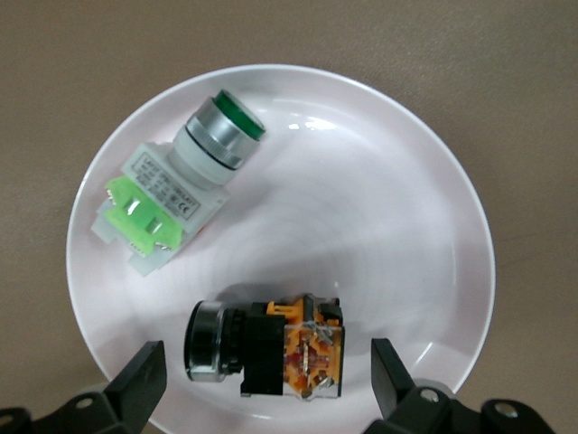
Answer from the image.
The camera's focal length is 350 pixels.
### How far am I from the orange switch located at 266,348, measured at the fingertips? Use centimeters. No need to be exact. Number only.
2

